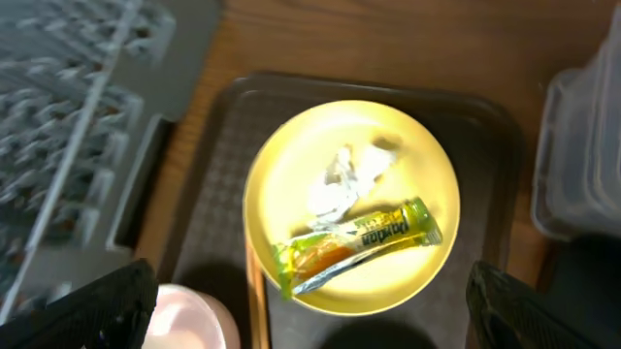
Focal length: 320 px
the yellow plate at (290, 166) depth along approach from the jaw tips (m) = 0.202
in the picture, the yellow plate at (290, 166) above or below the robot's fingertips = above
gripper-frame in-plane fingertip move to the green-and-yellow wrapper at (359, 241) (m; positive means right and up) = 0.042, -0.087
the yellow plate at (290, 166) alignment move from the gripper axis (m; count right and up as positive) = -0.017, -0.047
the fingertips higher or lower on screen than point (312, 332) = higher
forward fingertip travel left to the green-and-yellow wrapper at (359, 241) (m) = 0.139
